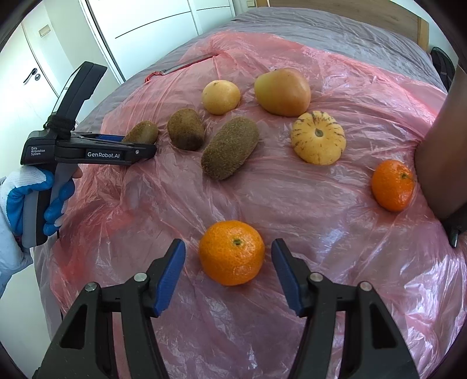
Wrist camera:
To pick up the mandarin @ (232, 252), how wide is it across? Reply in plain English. Approximately 0.044 metres.
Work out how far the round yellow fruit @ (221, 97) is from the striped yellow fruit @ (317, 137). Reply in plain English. They're about 0.130 metres apart.
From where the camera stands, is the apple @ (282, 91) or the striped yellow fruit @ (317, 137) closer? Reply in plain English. The striped yellow fruit, by the look of it.
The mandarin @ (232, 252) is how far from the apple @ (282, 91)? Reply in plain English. It's about 0.174 metres.
